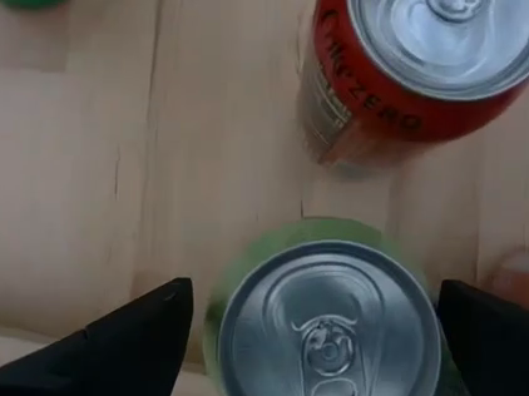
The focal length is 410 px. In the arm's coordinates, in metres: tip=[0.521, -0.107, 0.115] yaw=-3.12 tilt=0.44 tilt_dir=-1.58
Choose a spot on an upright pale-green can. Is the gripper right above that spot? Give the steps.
Upright pale-green can: pixel (326, 345)
Spot straight below the gripper: (321, 300)
Offset right in the picture ~ 0.001 m
Offset up in the picture ~ -0.011 m
Picture right, in the arm's axes = (cos(yaw), sin(yaw)) = (cos(-3.12), sin(-3.12)) = (-1.000, -0.022)
Picture up, in the arm's axes = (-sin(yaw), cos(yaw)) = (0.022, -1.000)
Move = offset right * picture right + offset up * picture up = 0.001 * (-1.000, -0.022) + (-0.011) * (0.022, -1.000) = (-0.001, 0.011) m
Goal = tip + move = (0.521, -0.107) + (-0.001, 0.011) = (0.520, -0.096) m
Distance to move = sqrt((-0.001)**2 + 0.011**2) = 0.011 m
Lined up (within 0.02 m)? 0.011 < 0.02, so yes
